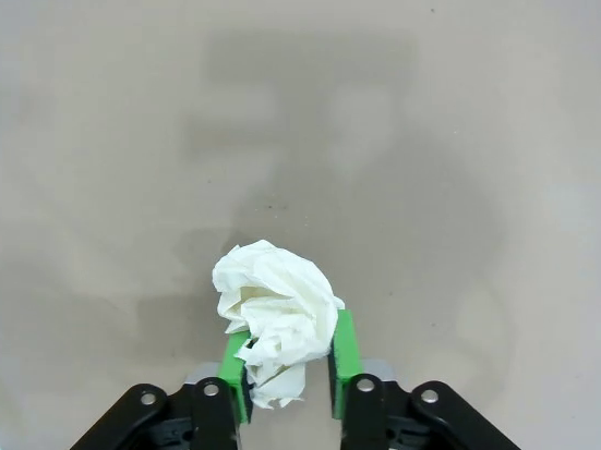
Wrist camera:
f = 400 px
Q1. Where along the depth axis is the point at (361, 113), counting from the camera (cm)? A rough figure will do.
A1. 14 cm

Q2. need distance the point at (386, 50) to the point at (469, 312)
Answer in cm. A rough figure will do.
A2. 12 cm

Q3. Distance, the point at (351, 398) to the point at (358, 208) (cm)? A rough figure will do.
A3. 8 cm

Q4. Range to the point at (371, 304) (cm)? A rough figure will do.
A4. 16 cm

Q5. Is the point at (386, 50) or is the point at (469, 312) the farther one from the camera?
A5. the point at (469, 312)

